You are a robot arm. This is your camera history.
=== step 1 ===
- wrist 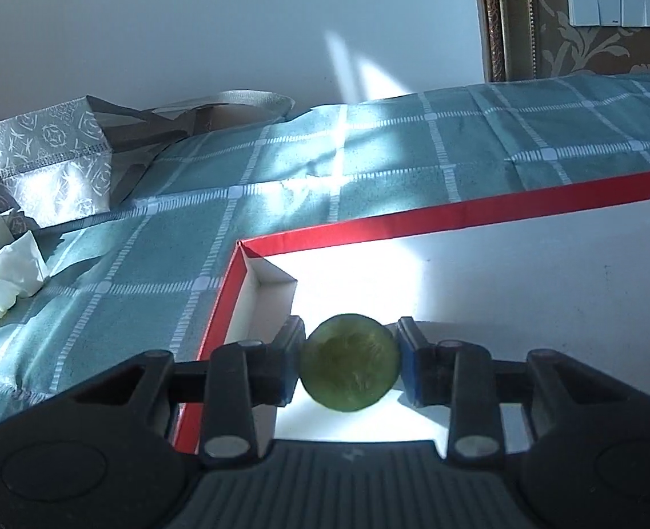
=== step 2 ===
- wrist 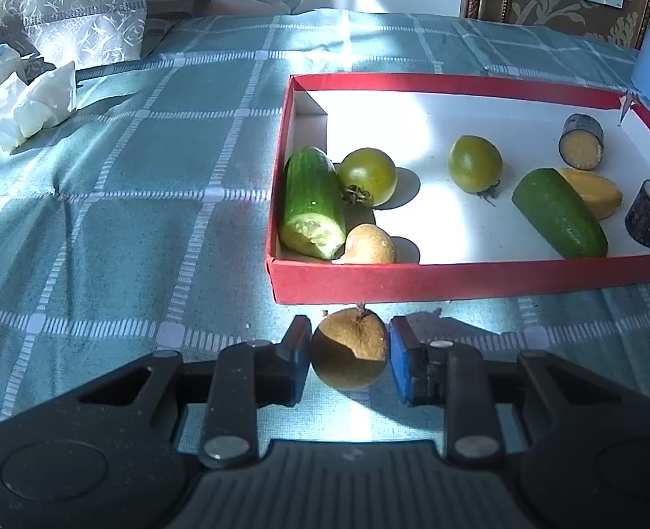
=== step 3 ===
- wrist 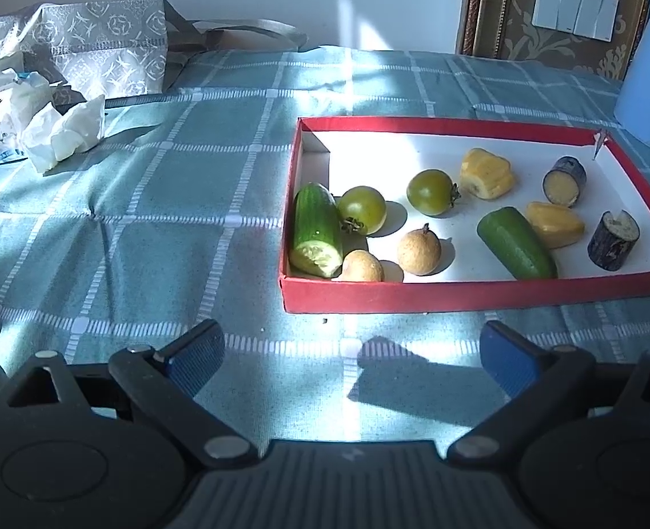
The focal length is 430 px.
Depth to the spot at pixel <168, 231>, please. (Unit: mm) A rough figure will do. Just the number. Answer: 306
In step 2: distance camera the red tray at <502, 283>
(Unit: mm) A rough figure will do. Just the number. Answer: 198
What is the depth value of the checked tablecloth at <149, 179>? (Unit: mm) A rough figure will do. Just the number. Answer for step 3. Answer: 350
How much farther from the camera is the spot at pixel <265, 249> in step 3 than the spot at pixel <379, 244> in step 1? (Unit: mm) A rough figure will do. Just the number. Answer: 47
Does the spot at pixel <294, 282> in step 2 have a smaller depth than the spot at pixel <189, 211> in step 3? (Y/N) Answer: Y
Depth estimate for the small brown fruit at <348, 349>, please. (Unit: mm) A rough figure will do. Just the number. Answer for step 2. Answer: 137
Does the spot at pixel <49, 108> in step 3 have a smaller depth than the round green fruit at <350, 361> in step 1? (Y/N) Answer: N
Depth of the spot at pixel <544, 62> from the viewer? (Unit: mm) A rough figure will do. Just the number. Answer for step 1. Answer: 474
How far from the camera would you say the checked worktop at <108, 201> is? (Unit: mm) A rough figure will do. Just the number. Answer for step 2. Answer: 258
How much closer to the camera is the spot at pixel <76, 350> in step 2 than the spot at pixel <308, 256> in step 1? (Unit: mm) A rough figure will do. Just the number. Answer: 71
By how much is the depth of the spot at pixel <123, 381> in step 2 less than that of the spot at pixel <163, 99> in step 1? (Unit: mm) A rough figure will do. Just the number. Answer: 549
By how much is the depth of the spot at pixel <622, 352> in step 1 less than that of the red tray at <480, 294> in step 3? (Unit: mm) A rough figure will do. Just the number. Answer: 79
